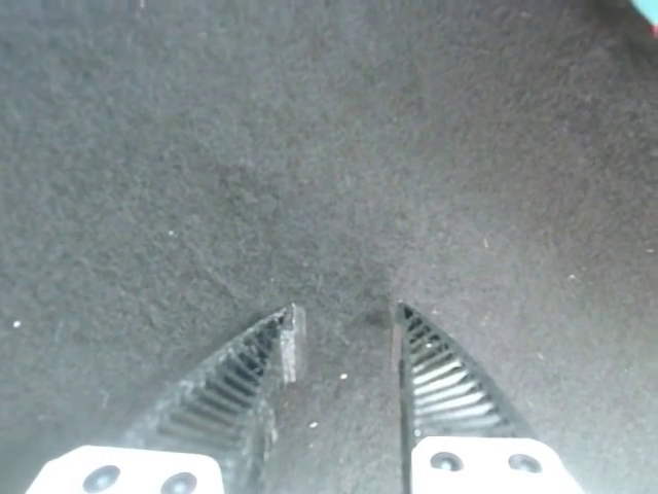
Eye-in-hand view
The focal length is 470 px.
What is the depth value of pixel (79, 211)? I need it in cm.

11.3 centimetres

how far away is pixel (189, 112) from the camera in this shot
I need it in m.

0.115 metres

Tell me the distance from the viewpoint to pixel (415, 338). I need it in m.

0.108 metres

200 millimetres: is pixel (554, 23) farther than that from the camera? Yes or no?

No

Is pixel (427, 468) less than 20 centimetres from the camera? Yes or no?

Yes

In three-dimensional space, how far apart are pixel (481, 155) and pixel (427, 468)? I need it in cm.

8.6 centimetres

